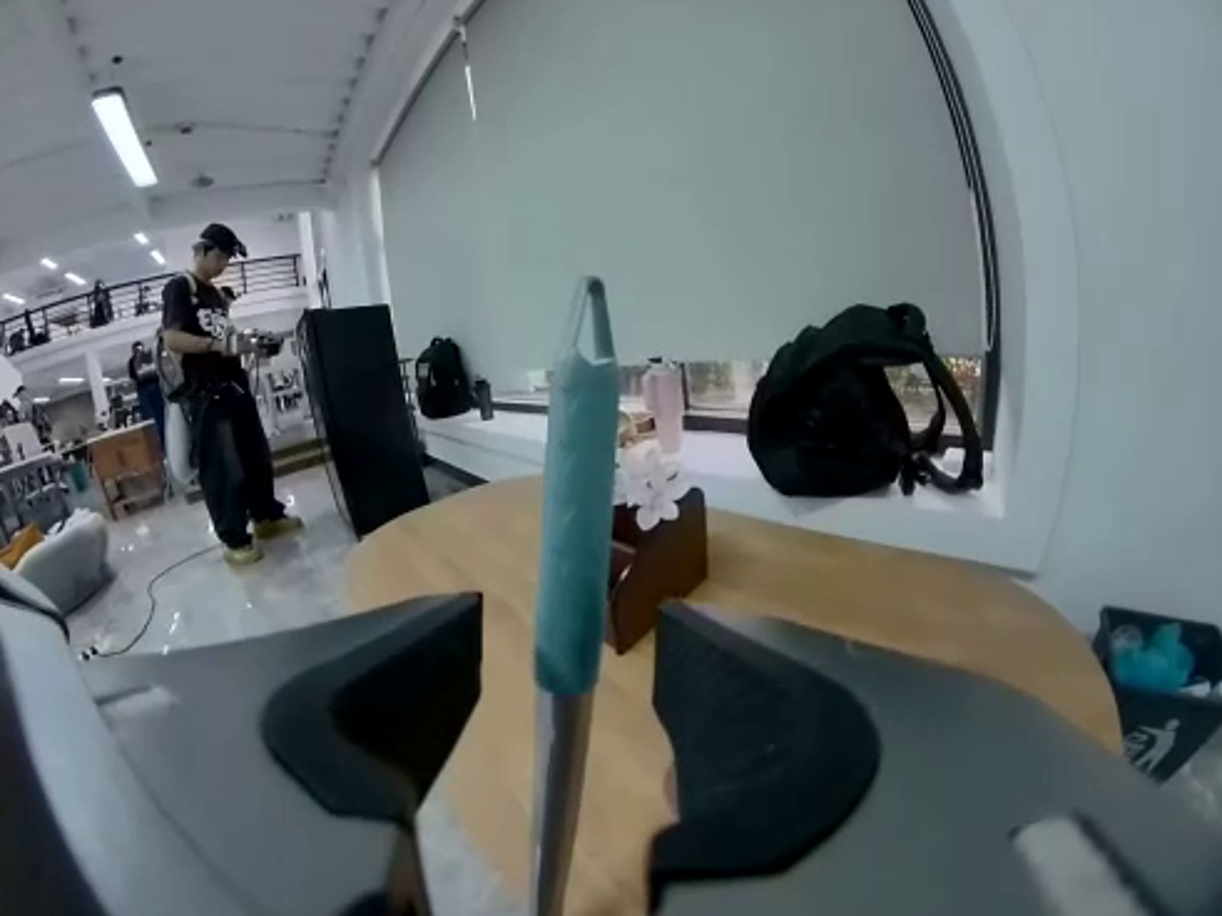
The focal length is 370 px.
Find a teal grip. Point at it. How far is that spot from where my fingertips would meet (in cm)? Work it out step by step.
Where the fingertips would meet: at (546, 597), depth ~ 10.7 cm
Teal grip: at (581, 419), depth ~ 9.8 cm
Forward = object depth - fingertip depth = 9.8 - 10.7 = -0.9 cm
Right of the fingertips ~ 1.0 cm
Down from the fingertips ~ -5.3 cm
Total distance = sqrt(forward**2 + right**2 + down**2) = sqrt((-0.9)**2 + 1.0**2 + (-5.3)**2) = 5.5 cm
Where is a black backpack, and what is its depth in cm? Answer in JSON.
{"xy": [830, 431], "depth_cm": 59.2}
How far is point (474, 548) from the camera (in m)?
0.559
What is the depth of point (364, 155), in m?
2.521
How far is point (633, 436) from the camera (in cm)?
115.0
